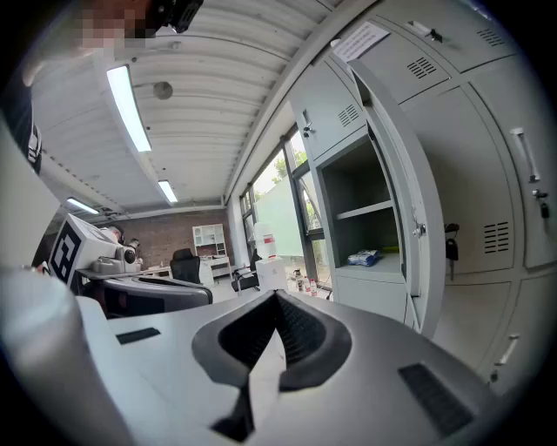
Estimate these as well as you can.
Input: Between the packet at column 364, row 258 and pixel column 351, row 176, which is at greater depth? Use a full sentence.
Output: Of the packet at column 364, row 258 and pixel column 351, row 176, the more distant from the viewpoint is pixel column 351, row 176.
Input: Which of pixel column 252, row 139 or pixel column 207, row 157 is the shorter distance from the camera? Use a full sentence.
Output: Between pixel column 252, row 139 and pixel column 207, row 157, the lens is nearest to pixel column 252, row 139.
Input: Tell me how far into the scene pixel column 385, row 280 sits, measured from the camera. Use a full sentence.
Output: Pixel column 385, row 280 lies at roughly 0.31 m from the camera.
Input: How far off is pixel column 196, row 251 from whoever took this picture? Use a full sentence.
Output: The depth at pixel column 196, row 251 is 3.76 m.
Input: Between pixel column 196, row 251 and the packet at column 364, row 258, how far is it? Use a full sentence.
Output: distance from the packet at column 364, row 258 to pixel column 196, row 251 is roughly 4.49 m
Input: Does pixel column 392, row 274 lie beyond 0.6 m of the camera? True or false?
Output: false
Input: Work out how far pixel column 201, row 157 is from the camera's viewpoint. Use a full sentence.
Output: The camera's distance to pixel column 201, row 157 comes out to 2.19 m.
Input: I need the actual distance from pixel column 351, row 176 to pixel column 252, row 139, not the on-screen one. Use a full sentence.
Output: As the crow flies, pixel column 351, row 176 to pixel column 252, row 139 is 1.81 m.
